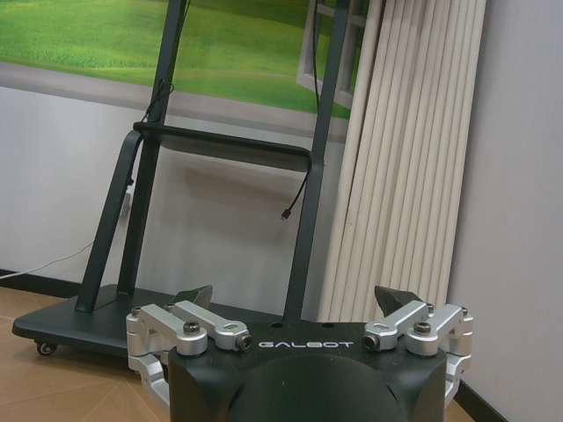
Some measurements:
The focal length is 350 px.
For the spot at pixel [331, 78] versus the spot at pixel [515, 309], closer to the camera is the spot at pixel [515, 309].
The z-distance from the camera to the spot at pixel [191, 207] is 119.3 centimetres.
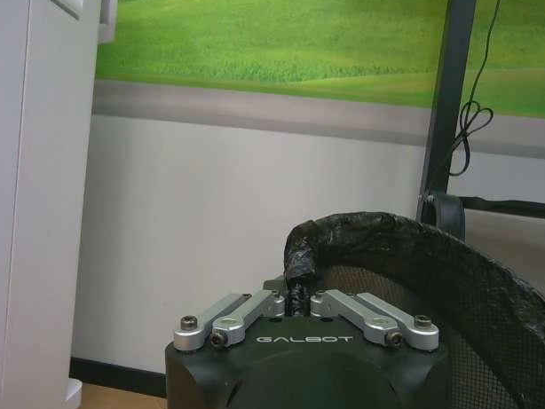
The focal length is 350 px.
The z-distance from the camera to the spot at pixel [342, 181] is 80.1 centimetres.
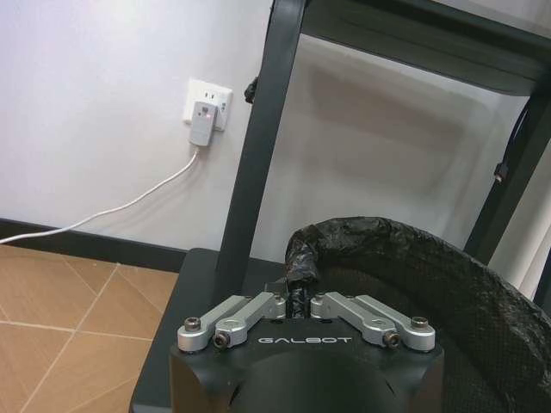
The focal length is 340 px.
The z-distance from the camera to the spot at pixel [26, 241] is 74.4 centimetres.
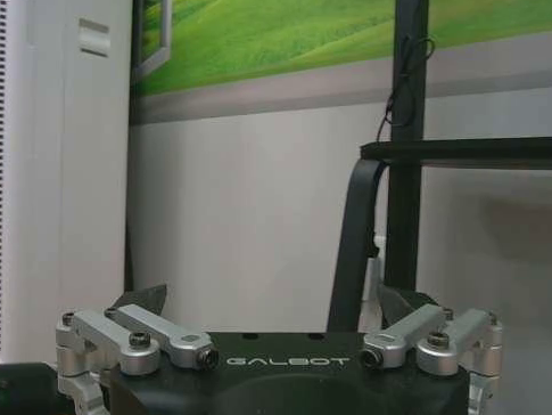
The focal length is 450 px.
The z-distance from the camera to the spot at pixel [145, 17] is 131.5 centimetres.
